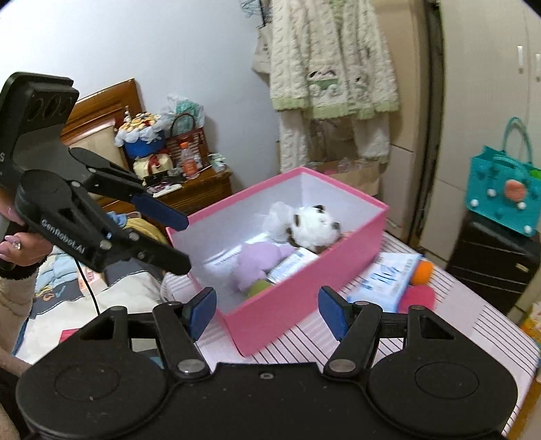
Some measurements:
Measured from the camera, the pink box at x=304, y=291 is 12 in away.
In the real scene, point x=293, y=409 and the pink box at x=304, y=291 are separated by 11 in, point to point.
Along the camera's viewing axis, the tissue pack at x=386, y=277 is 14 in out.
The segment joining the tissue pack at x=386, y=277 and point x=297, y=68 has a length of 30 in.
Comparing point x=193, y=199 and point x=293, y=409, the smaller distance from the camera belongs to point x=293, y=409.
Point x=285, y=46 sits 29 in from the camera.
